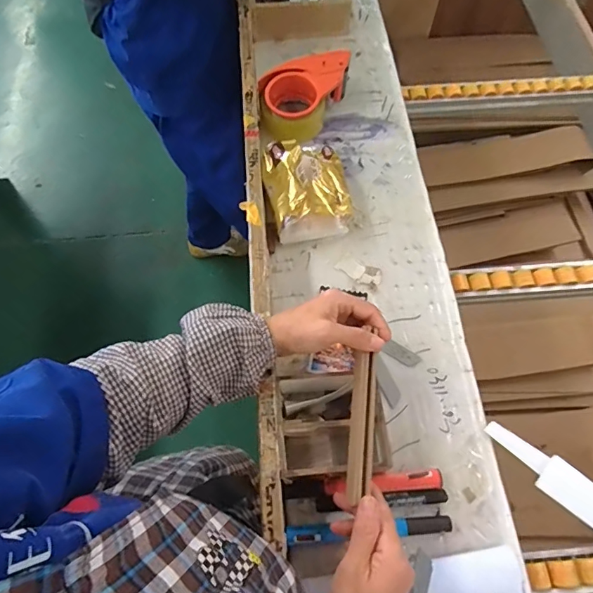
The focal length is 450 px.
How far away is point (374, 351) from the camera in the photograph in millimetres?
434

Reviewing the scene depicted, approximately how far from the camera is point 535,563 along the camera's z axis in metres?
0.474

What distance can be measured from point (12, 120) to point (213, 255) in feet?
4.269

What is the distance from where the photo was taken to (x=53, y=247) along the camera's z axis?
5.774 ft

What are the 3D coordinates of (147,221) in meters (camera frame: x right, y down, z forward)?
(-0.596, -0.299, 1.784)

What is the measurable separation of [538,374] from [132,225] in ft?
4.973

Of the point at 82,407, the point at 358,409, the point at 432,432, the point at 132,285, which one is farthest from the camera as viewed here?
the point at 132,285

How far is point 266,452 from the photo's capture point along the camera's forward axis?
430 mm

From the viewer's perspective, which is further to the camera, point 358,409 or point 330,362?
point 330,362

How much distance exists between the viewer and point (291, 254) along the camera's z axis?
1.967 feet

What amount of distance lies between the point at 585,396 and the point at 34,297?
1.828m

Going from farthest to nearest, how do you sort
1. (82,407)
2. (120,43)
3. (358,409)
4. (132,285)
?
1. (132,285)
2. (120,43)
3. (358,409)
4. (82,407)

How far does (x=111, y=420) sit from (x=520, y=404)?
987 millimetres

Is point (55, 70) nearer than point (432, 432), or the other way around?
point (432, 432)

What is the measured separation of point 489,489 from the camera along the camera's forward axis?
0.477 m

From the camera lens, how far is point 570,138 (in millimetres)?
1182

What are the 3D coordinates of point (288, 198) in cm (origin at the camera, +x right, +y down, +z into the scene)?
(-1.1, -13.1, 59.5)

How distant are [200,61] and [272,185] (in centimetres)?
30.9

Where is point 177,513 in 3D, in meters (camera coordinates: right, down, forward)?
(-0.075, 0.136, 0.280)

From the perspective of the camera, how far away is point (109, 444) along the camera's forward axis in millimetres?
360

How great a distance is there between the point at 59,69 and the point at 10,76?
1.334ft

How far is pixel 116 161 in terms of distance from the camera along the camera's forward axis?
1.912 meters

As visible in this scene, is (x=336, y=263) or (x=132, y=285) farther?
(x=132, y=285)
